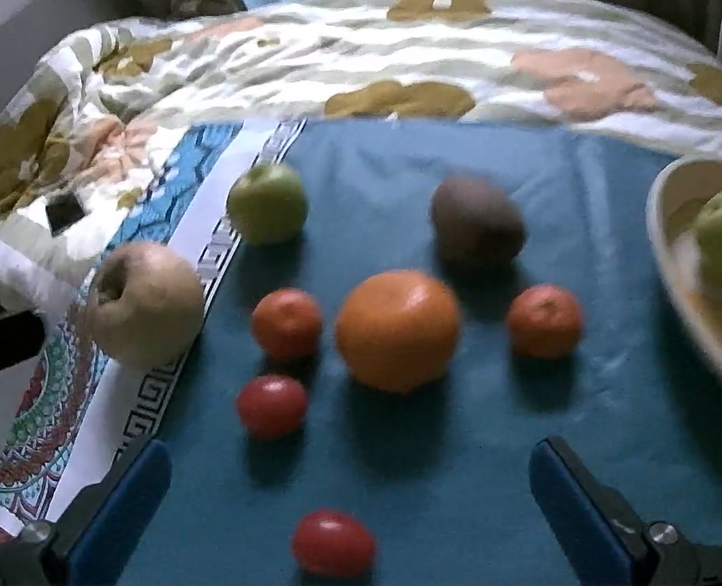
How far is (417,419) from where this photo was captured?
195 millimetres

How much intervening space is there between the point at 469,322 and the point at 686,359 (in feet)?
0.419

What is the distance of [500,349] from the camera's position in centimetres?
20.7

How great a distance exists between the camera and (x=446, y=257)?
24.5 centimetres

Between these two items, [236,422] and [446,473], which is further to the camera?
[236,422]

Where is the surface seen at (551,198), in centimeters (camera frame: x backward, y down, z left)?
(-25.9, -6.4, -12.6)

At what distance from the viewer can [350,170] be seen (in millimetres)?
304

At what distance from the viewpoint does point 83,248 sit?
23.30 inches

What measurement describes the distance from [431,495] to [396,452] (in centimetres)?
2.7

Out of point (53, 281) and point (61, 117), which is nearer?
point (53, 281)

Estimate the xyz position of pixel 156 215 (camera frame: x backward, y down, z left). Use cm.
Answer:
(-31.6, -6.5, 16.6)

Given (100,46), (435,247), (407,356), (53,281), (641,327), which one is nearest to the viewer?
(407,356)

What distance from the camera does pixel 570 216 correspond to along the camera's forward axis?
0.249 meters

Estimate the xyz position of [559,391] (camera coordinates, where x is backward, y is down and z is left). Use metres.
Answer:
(-0.189, 0.047, -0.098)

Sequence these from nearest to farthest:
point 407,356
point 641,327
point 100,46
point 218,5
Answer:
point 407,356 → point 641,327 → point 100,46 → point 218,5

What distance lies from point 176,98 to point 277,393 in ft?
3.023

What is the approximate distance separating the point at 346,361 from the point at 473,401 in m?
0.064

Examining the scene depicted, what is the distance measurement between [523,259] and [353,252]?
0.334 ft

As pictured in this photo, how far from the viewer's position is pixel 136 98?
33.58 inches

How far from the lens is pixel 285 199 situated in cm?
24.2

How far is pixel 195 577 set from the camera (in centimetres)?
16.2

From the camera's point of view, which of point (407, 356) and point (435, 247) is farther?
point (435, 247)

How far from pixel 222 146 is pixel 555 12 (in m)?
0.931
